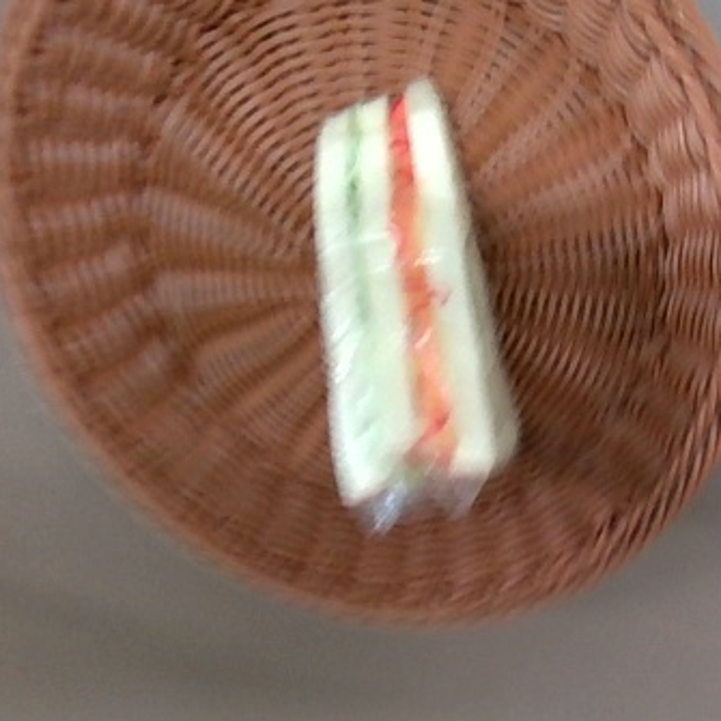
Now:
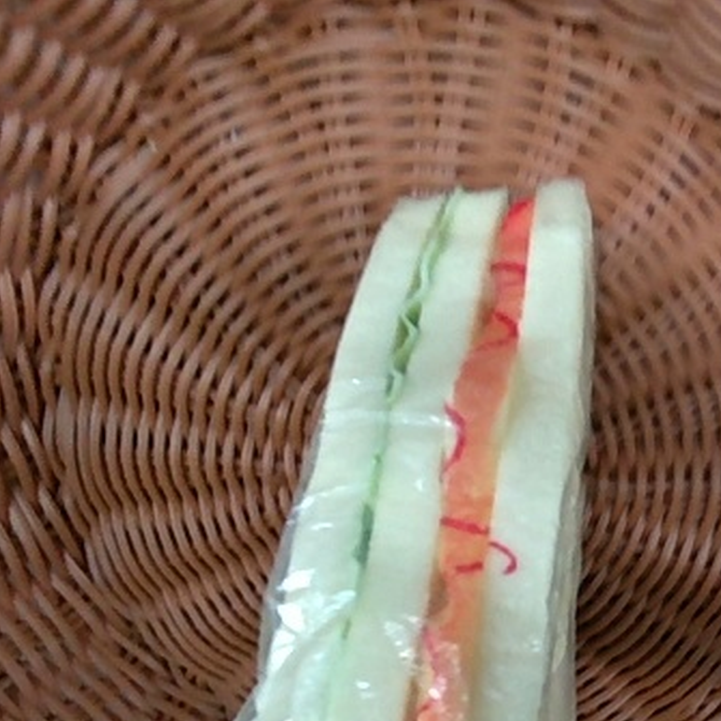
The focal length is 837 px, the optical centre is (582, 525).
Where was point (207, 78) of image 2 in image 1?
[207, 47]
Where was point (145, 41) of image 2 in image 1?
[168, 31]
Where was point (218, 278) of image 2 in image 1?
[238, 173]
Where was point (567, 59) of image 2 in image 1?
out of view
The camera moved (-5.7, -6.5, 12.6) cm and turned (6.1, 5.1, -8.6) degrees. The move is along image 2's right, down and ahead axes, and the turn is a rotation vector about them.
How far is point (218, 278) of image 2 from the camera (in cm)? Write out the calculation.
In image 1: (238, 173)
Lens distortion: small
Without the rotation = (238, 173) rotated by (-6.1, -5.1, 8.6) degrees = (215, 210)
Parallax in y = 210 − 278 = -68 px
Pixels from centre = 210 − 525 = -315 px
Depth = (focal length × move down − pixels from centre × move ahead) ÷ parallax = (837 × (-6.5) − (-315) × 12.6) ÷ (-68) = (-5440.5 − (-3969)) ÷ (-68) = -1471.5 ÷ (-68) = 21.6 cm
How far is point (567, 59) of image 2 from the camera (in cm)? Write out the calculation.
In image 1: out of view, so can't triangulate
Estimated depth ≈ 19.4 cm
